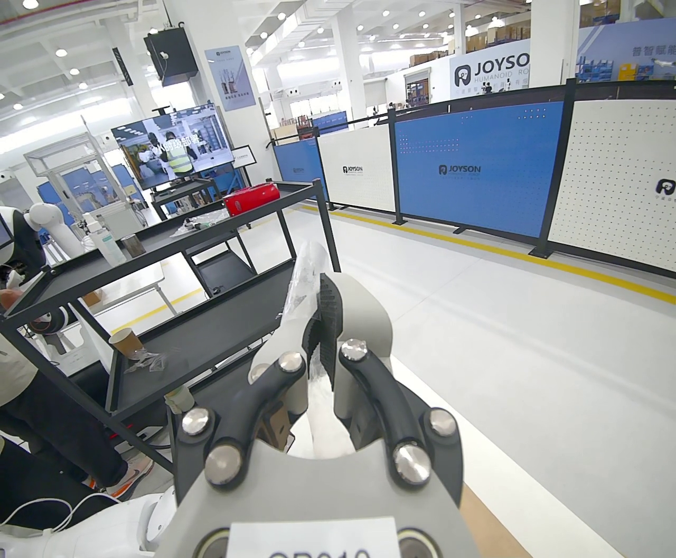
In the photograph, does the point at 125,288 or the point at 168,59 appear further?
the point at 168,59

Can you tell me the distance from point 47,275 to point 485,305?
2.048m

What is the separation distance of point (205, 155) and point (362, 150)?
210.8cm

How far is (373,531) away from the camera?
0.189ft

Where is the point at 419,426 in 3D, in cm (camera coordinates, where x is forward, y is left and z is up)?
(7.4, -2.6, -4.0)

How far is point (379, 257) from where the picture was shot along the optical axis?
238.5 cm

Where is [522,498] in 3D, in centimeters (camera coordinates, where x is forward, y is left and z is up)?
(45.2, -36.2, -39.2)

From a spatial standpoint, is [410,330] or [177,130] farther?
[177,130]

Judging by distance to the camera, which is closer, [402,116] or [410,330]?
[410,330]

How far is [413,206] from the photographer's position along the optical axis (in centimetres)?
264.9

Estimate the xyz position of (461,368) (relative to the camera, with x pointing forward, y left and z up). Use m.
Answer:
(1.322, -0.682, -0.430)

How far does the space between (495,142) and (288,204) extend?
6.459ft

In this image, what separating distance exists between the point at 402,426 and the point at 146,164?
416.0cm

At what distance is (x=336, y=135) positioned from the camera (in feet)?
9.620

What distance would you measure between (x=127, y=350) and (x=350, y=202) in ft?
9.740

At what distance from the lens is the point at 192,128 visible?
3180 mm

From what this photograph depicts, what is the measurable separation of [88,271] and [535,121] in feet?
8.030

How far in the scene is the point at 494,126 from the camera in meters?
1.770

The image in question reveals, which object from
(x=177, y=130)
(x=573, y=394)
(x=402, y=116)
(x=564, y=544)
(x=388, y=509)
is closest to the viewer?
(x=388, y=509)

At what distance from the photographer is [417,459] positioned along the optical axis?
0.066 m

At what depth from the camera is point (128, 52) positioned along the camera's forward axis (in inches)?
128.67

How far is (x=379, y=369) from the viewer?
0.282ft

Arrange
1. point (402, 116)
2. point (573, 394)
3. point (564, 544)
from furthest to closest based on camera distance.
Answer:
point (402, 116)
point (573, 394)
point (564, 544)
